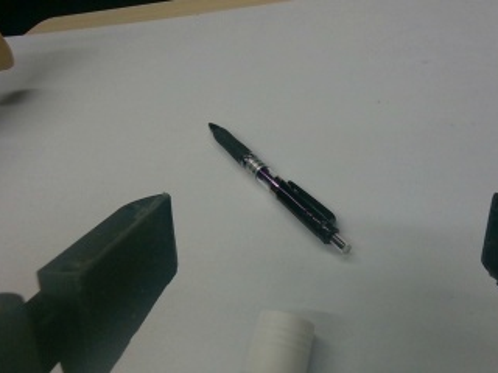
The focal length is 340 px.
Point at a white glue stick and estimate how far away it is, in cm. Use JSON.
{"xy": [279, 344], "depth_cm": 13.2}
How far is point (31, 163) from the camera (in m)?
0.301
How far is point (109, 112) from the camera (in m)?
0.319
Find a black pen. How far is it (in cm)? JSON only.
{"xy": [284, 190], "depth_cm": 19.6}
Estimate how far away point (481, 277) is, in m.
0.149
